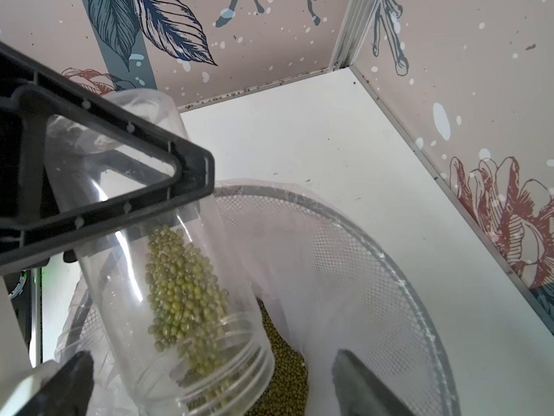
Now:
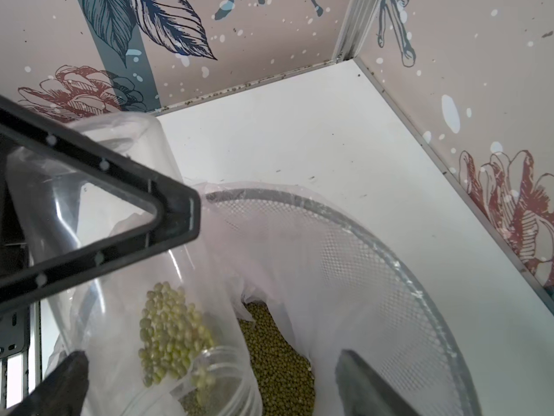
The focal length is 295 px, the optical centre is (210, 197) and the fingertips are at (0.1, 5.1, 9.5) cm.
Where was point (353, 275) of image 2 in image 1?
[342, 268]
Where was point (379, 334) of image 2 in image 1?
[366, 324]
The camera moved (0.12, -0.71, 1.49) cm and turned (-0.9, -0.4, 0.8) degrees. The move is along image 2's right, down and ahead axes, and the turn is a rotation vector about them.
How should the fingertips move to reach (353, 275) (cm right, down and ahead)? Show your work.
Same point in image 1: (342, 268)
Lens distortion: small
With the camera's turn undone = (342, 268) rotated by (0.9, 0.4, -0.8) degrees = (345, 261)
Disparity in y = 261 - 275 = -14 px
Pixels from centre = 261 - 197 = 64 px
Depth = (focal length * move down - pixels from centre * move ahead) / disparity = (295 * (-0.71) - 64 * 1.49) / (-14) = (-209.45 - 95.36) / (-14) = -304.81 / (-14) = 21.8 cm
Right of the camera: about 10.5 cm
Down from the camera: about 5.4 cm
Offset = (right, down, depth) - fingertips = (10.5, 5.4, 21.8) - (0.1, 5.1, 9.5) = (10.4, 0.3, 12.3) cm
Between the fingers? no
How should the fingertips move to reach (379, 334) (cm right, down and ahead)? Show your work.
Same point in image 1: (366, 324)
Lens distortion: small
With the camera's turn undone = (366, 324) rotated by (0.9, 0.4, -0.8) degrees = (369, 317)
Disparity in y = 317 - 334 = -17 px
Pixels from centre = 317 - 197 = 120 px
Depth = (focal length * move down - pixels from centre * move ahead) / disparity = (295 * (-0.71) - 120 * 1.49) / (-17) = (-209.45 - 178.8) / (-17) = -388.25 / (-17) = 22.8 cm
Right of the camera: about 13.0 cm
Down from the camera: about 9.9 cm
Offset = (right, down, depth) - fingertips = (13.0, 9.9, 22.8) - (0.1, 5.1, 9.5) = (12.9, 4.8, 13.3) cm
Between the fingers? no
